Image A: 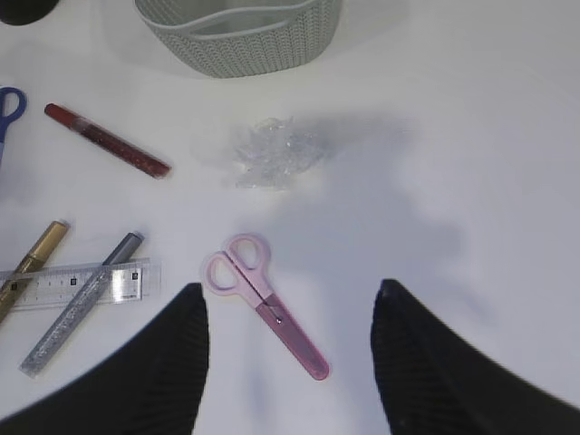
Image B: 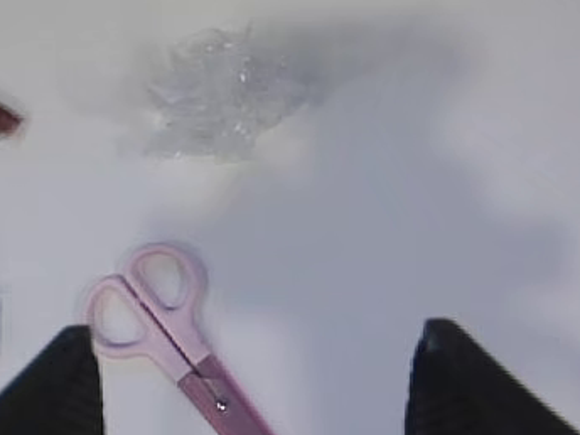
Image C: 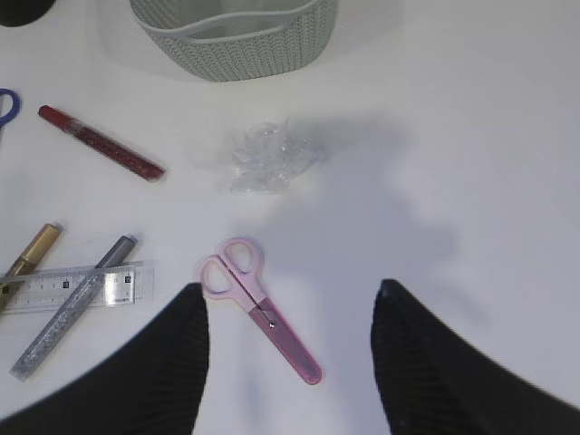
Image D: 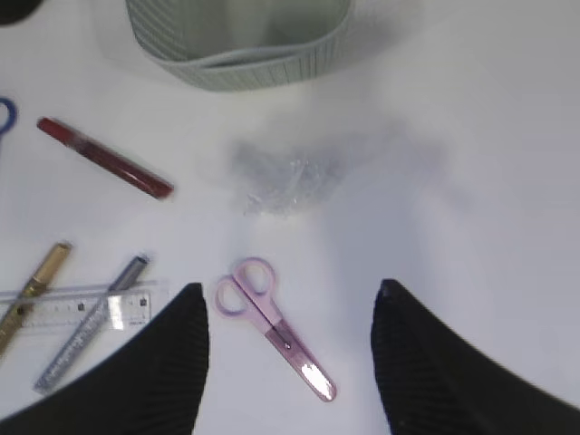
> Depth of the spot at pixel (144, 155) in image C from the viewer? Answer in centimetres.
Approximately 38.5 cm.
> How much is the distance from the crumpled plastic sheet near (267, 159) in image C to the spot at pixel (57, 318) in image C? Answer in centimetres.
About 20.4 cm.
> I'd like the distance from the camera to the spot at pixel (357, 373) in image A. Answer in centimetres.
Approximately 31.9 cm.
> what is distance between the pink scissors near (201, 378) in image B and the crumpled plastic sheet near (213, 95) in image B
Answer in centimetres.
The distance is about 12.4 cm.
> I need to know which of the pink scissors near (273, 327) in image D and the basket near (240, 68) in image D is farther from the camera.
It's the pink scissors.
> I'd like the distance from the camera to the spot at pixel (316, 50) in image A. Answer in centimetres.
I'd say 36.8 cm.
